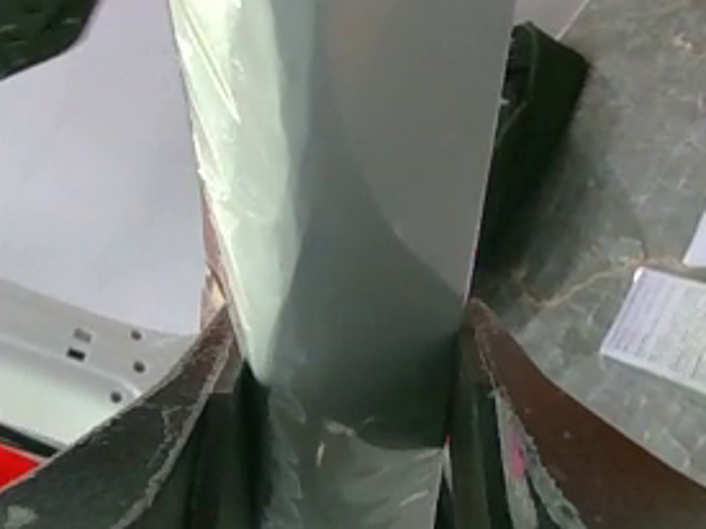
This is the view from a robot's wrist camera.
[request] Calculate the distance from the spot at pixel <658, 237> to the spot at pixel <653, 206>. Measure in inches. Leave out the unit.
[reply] 0.8
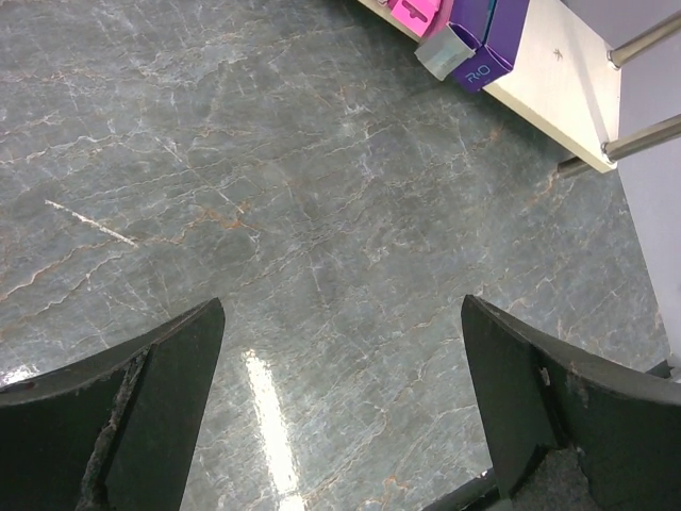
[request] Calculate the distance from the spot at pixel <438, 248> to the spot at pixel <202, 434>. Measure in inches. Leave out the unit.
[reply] 11.5
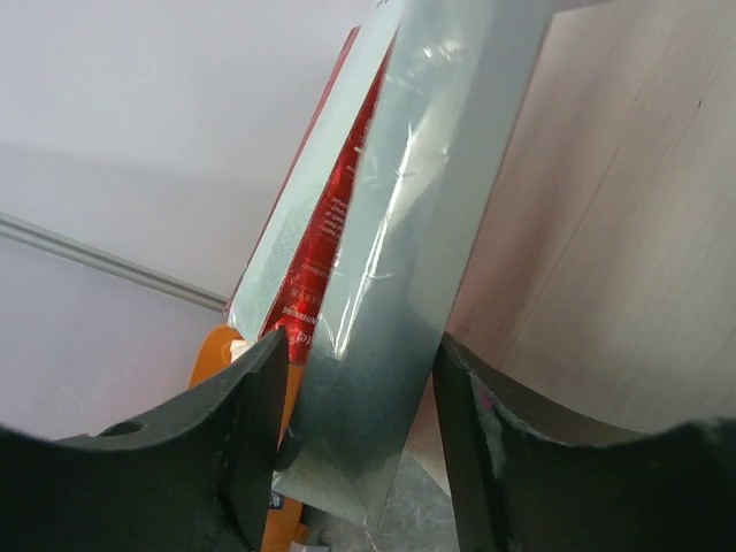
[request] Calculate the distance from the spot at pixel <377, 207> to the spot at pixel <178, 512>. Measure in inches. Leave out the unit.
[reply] 3.3
